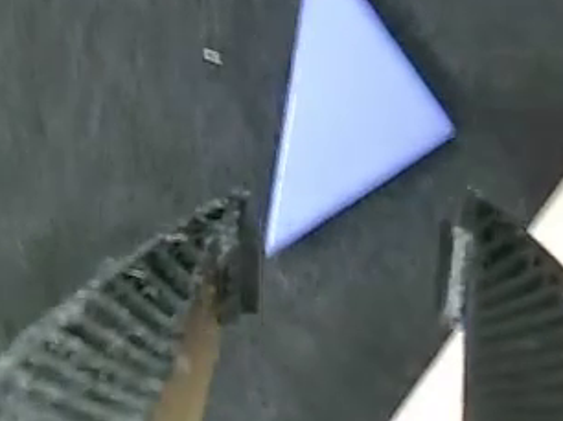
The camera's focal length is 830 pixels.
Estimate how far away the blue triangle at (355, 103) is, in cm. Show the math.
Physical size ≈ 3.6 cm
Endpoints: (287, 93), (448, 118)
Size in the image = √((448 - 287)² + (118 - 93)²) = 163 px
Distance = focal length × physical size / size in the image = 830 × 3.6 / 163 = 18.3 cm
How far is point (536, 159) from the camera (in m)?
0.183
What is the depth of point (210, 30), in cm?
19.4
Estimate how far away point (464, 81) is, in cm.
18.4
